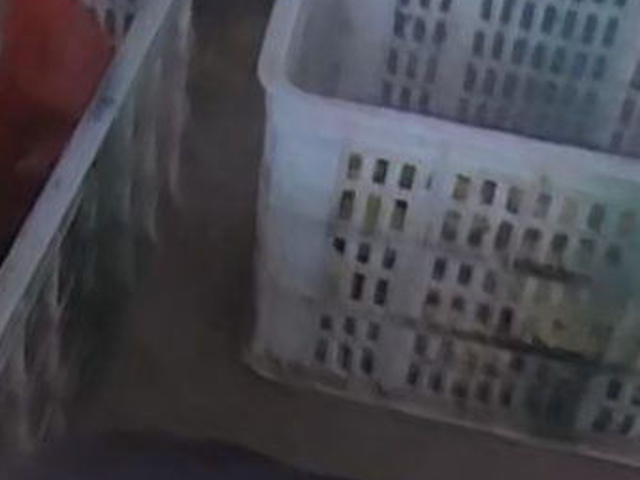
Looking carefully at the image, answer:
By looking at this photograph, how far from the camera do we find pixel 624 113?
1.19 metres

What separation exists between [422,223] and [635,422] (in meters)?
0.23

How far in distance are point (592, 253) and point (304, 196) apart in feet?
0.63

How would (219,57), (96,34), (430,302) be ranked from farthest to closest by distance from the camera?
1. (219,57)
2. (96,34)
3. (430,302)

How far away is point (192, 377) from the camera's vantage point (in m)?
1.01

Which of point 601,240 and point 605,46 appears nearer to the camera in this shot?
point 601,240

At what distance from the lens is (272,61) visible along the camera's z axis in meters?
0.86

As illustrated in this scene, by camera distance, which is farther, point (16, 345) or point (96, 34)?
point (96, 34)

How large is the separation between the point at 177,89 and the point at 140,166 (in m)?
0.08

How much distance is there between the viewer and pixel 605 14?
1107mm

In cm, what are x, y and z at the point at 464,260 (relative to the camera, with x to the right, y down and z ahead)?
(9.8, 1.4, 90.7)

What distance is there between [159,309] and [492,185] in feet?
1.02

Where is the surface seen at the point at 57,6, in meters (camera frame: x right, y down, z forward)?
(-0.216, -0.192, 1.066)

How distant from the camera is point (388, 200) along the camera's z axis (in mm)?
879

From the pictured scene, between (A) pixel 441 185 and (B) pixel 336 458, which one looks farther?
(B) pixel 336 458

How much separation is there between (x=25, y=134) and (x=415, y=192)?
302mm

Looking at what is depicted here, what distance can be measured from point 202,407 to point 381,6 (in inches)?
15.49

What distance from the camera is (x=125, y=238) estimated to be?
0.98 m

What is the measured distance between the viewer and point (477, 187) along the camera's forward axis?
2.773 feet

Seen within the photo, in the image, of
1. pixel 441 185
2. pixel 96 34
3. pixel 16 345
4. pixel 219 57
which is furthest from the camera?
pixel 219 57

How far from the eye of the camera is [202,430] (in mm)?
999

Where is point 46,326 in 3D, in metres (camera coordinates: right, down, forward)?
(-0.171, 0.054, 0.814)

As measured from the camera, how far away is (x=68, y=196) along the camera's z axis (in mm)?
737
